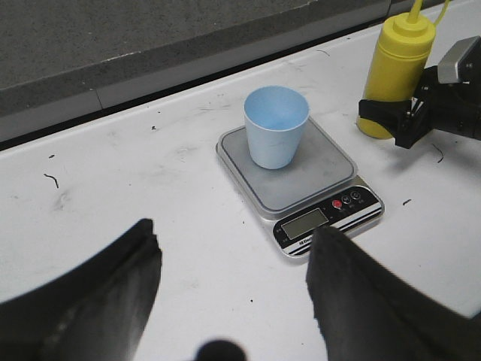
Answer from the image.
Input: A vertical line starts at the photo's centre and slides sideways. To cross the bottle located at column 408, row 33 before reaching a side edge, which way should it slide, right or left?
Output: right
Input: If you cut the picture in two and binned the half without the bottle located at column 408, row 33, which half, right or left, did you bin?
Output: left
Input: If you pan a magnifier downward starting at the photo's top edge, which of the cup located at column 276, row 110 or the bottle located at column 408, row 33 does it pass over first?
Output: the bottle
